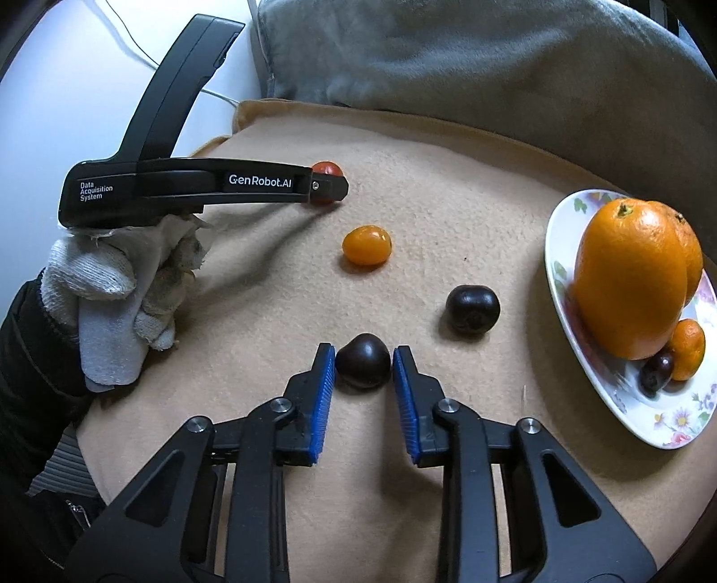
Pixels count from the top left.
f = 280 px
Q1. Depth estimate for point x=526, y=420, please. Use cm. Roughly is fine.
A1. 7

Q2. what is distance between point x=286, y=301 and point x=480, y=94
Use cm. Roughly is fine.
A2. 22

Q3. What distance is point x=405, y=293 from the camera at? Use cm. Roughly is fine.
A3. 15

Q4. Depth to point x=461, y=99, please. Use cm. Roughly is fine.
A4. 19

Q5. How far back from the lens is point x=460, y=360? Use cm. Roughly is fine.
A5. 12

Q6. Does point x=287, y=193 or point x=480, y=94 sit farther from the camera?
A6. point x=480, y=94

